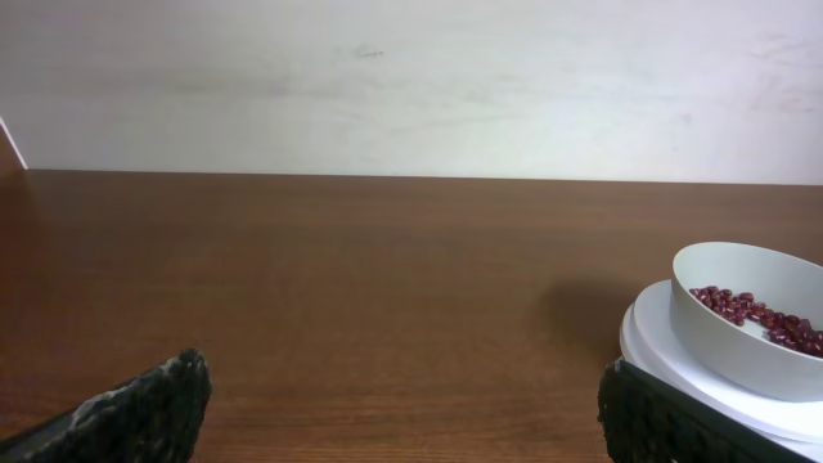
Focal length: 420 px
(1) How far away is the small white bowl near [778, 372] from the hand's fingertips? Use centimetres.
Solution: Roughly 24.6 cm.
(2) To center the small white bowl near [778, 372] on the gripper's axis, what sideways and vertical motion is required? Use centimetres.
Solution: 20.2 cm to the right / 9.7 cm down.
